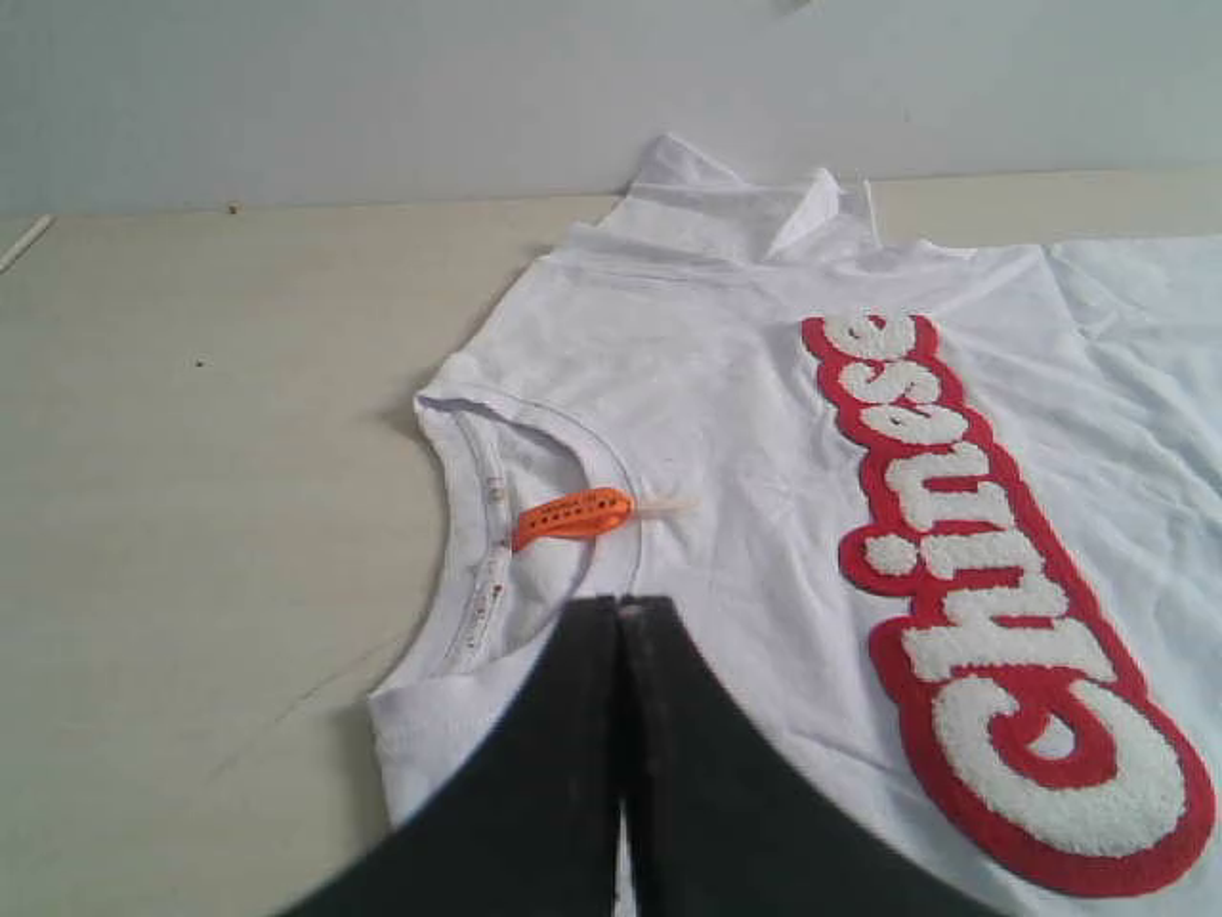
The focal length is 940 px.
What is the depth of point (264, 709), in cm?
31.8
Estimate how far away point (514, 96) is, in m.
0.617
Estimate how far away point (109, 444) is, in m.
0.442
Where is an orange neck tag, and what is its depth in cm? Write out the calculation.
Position in the image: (579, 516)
Opposite edges: (516, 528), (632, 505)
Apparent size = sqrt((632 - 516)^2 + (528 - 505)^2) = 118 px
Actual size ≈ 4.7 cm
Distance from the camera = focal length * actual size / apparent size = 940 * 4.7 / 118 = 37.4 cm
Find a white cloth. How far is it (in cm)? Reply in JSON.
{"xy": [646, 363], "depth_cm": 48.4}
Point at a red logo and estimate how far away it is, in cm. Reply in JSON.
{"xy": [1037, 740], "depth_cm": 29.4}
